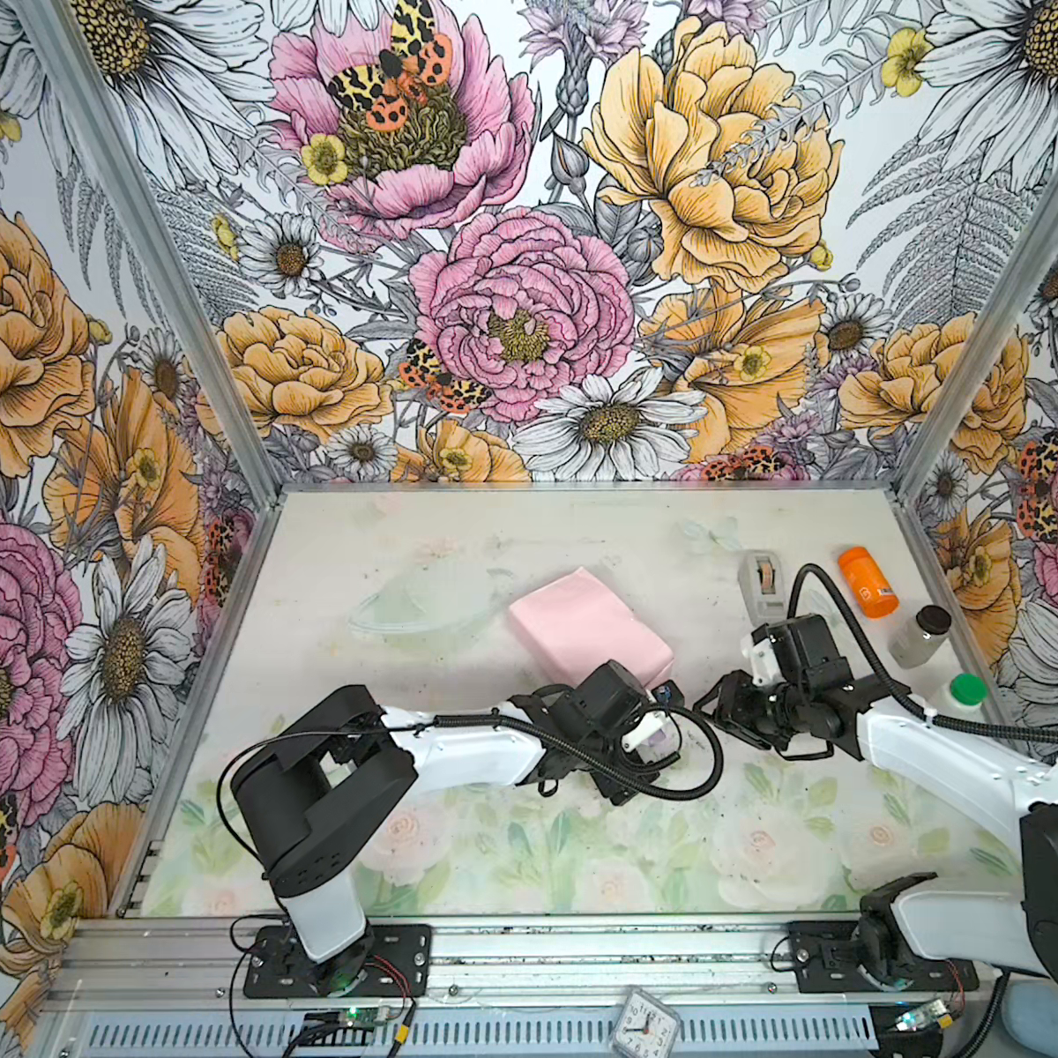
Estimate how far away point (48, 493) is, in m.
0.742
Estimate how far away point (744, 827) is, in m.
0.855
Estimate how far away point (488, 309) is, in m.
1.020
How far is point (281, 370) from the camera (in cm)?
109.9
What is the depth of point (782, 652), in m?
0.737
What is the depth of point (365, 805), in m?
0.458
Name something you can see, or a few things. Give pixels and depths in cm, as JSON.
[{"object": "orange bottle", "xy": [875, 597], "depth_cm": 103.2}, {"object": "clear bottle black cap", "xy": [933, 619], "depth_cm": 92.3}, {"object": "small white clock", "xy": [643, 1026], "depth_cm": 69.7}]
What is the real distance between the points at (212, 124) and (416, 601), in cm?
68.6
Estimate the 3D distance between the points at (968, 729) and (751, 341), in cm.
70.5
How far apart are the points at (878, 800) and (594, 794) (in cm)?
36.8
